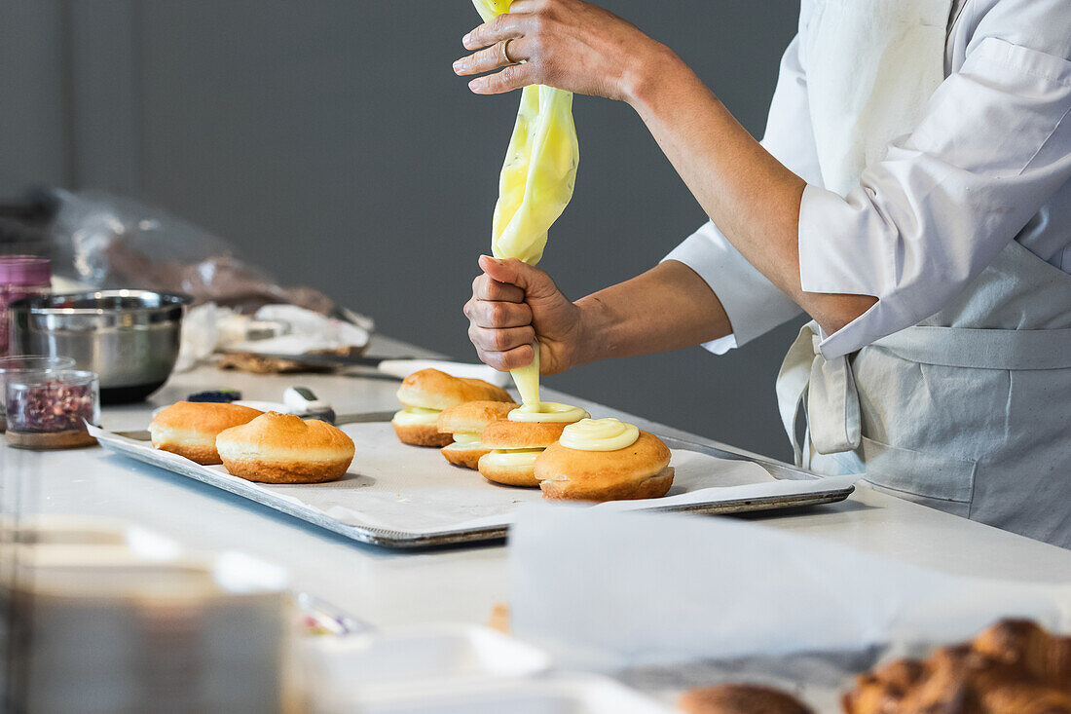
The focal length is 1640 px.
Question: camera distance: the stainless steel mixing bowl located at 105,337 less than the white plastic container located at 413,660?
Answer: No.

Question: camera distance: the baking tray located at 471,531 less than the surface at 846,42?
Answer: Yes.

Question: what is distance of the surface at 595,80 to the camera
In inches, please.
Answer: 47.7 inches.

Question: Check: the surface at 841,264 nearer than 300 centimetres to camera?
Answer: Yes.

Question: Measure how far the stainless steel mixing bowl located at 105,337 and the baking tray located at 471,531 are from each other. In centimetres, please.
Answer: 53.6 centimetres.

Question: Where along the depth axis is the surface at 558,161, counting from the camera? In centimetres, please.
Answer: 127.1 centimetres.

